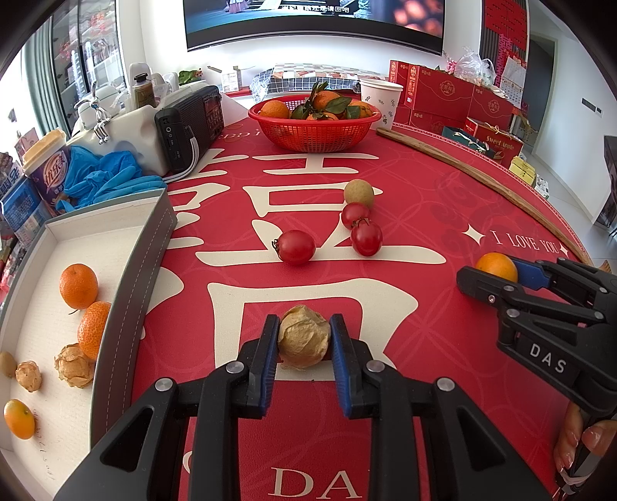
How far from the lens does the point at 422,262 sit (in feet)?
0.52

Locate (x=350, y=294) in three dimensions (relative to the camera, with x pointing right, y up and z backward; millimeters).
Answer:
(29, -19, -143)

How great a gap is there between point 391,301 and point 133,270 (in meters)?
0.16

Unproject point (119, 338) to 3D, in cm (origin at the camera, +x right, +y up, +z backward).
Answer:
(-10.2, -4.2, -9.8)

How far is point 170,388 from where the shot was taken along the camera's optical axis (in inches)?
2.41

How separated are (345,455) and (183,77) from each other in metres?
2.04

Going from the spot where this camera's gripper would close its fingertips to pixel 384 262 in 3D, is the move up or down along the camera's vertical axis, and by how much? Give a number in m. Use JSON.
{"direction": "up", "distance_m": 0.035}

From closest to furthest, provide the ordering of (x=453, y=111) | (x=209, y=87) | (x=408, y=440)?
(x=408, y=440) → (x=209, y=87) → (x=453, y=111)

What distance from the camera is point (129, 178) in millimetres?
200

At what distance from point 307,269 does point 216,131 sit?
28.7cm

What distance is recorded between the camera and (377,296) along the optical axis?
141mm

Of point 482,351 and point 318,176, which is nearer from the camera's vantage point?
point 482,351

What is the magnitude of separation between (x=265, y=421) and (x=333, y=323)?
0.06 metres

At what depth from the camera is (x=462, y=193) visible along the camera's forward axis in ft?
0.72

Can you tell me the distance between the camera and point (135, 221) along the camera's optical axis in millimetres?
182

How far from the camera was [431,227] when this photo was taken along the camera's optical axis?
7.11 inches

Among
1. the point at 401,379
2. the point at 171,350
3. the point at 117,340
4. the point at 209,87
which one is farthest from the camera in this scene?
the point at 209,87

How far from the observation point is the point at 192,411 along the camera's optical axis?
0.205 ft

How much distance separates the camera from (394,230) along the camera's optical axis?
178mm

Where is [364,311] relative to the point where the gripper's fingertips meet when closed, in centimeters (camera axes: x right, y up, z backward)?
(3.7, 0.6, -0.4)

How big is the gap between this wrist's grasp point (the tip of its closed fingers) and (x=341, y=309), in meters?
0.03

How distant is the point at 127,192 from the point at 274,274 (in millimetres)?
188

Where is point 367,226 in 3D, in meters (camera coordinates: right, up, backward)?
(0.043, 0.024, -0.150)

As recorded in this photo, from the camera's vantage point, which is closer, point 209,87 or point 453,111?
point 209,87

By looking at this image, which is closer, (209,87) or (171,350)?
(171,350)

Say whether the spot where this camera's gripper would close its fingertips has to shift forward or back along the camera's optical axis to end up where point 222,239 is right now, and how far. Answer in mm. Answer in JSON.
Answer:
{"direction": "forward", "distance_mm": 44}

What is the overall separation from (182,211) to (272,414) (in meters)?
0.19
